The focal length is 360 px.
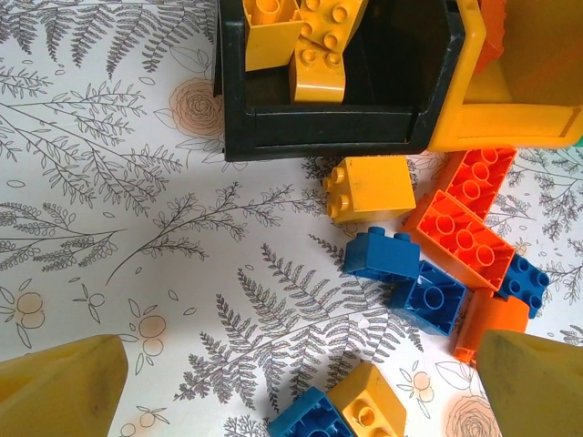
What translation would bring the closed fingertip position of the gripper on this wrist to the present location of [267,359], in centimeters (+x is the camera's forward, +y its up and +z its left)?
(9.7, -4.1, 1.6)

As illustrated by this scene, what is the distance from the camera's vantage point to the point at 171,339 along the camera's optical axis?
18.1cm

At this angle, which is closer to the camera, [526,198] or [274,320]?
[274,320]

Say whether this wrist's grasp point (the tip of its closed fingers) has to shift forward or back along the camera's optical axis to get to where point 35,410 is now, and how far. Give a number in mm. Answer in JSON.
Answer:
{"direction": "back", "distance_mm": 30}

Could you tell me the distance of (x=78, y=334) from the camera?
17.2 cm

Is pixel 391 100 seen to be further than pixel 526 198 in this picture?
No

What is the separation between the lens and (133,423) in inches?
6.62

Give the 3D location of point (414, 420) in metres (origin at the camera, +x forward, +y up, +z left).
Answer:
(0.202, -0.115, -0.069)

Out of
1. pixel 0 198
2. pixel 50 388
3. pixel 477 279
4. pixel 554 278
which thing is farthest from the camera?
pixel 554 278

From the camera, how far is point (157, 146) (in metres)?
0.203

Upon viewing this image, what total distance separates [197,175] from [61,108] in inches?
3.24

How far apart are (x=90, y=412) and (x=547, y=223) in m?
0.299

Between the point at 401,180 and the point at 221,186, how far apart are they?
0.338ft

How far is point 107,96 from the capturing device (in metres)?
0.203

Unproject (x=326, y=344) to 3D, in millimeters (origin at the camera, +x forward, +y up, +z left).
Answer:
(200, -71, -18)

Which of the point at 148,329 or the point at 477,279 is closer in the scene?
the point at 148,329

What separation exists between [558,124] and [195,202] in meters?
0.238

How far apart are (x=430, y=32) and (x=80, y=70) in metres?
0.196

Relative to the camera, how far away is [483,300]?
0.687 ft

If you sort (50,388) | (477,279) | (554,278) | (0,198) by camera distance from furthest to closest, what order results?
(554,278) → (477,279) → (0,198) → (50,388)

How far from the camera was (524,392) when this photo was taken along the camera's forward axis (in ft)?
0.251

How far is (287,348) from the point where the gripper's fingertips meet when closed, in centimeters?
10.7

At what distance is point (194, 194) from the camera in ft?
0.662

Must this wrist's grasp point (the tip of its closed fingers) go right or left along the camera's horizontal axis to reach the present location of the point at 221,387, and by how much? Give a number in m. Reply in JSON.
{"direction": "left", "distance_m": 0.039}

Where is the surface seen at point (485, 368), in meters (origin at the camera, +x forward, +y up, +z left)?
(0.091, -0.039, -0.049)

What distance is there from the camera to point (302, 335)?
19.8cm
